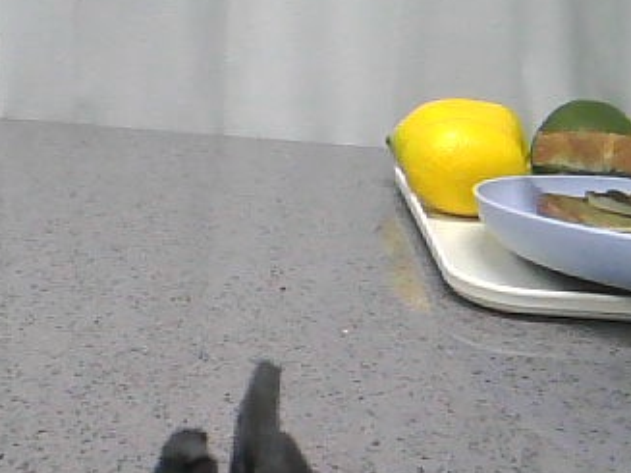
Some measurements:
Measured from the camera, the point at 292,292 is forty-five centimetres away.
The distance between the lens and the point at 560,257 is forty-four centimetres.
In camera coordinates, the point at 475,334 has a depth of forty-two centimetres.
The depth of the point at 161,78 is seventy-seven centimetres.
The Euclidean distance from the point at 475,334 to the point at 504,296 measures three centimetres.
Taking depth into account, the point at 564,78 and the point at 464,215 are twenty-five centimetres apart.
